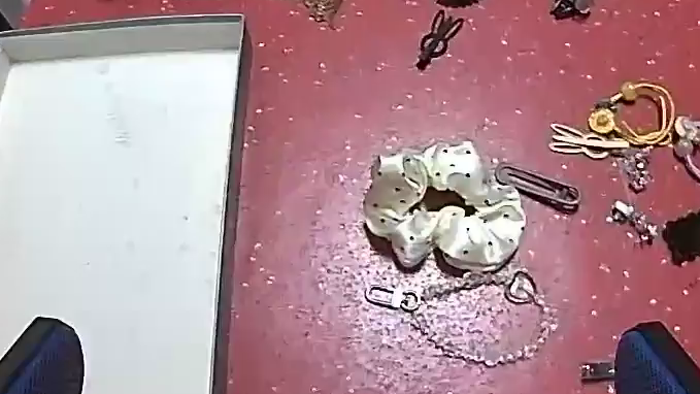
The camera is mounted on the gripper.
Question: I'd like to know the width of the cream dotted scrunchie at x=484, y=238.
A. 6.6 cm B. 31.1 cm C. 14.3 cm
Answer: A

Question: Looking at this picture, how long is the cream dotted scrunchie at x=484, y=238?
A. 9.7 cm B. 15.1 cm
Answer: A

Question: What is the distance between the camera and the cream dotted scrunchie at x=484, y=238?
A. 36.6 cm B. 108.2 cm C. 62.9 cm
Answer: A

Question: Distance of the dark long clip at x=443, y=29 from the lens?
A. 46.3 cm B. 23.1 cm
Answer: A

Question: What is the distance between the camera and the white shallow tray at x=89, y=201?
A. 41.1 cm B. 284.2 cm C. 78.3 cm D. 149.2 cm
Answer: A

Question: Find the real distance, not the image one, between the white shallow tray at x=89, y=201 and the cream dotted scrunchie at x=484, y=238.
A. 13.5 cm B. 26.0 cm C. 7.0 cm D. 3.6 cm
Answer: B

